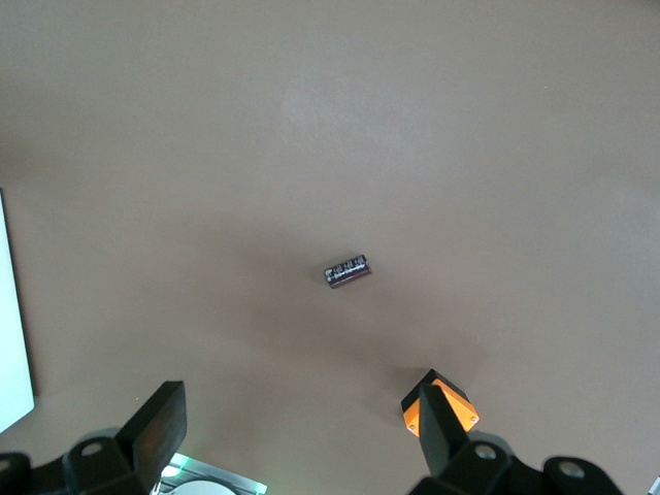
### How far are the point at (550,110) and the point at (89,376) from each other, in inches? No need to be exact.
31

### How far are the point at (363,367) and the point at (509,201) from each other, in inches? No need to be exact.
13

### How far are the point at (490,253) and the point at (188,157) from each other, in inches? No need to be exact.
18

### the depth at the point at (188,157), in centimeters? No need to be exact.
56

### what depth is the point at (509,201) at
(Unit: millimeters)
563

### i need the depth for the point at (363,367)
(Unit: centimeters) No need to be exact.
62

